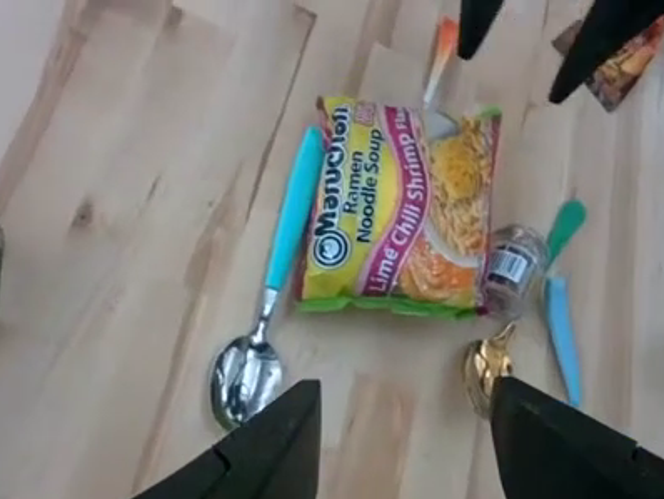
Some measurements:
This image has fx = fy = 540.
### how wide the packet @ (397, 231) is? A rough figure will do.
102 mm

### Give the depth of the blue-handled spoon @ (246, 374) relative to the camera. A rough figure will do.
283 mm

